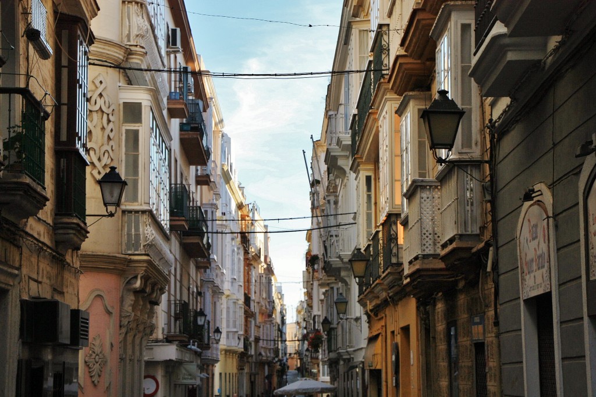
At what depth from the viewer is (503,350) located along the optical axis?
1049cm

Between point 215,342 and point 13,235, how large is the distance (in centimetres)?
3222

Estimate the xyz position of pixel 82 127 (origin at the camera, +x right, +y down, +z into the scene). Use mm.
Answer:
(-3008, -993, 13117)

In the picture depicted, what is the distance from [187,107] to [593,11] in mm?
23060

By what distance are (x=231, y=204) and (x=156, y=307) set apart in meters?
36.0

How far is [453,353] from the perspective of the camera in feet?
45.9

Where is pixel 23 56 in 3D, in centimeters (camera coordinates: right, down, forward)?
(-302, -156, 1033)

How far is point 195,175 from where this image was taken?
37438 mm

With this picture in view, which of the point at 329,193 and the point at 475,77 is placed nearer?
the point at 475,77

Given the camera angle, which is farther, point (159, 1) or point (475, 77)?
point (159, 1)

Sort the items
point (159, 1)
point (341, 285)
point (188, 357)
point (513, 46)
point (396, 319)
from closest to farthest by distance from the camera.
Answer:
point (513, 46) → point (396, 319) → point (159, 1) → point (188, 357) → point (341, 285)

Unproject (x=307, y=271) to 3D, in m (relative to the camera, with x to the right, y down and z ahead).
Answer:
(0.71, 5.81, 74.25)

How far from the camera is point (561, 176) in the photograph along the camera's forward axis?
26.0 feet

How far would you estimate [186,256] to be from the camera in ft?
111

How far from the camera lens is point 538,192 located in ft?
28.3

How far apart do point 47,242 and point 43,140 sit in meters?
1.64

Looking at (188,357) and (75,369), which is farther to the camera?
(188,357)

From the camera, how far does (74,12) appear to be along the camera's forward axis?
501 inches

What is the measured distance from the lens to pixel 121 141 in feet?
65.2

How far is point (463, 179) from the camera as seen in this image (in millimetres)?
11562

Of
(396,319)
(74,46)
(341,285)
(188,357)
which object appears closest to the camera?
(74,46)

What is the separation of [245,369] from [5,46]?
62.1 metres

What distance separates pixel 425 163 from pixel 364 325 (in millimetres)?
14882
